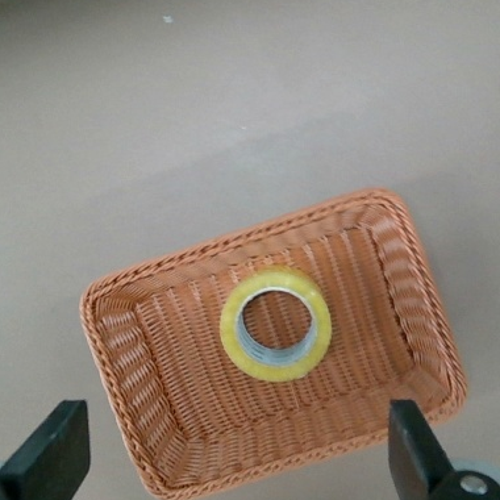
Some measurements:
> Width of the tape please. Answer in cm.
11.2
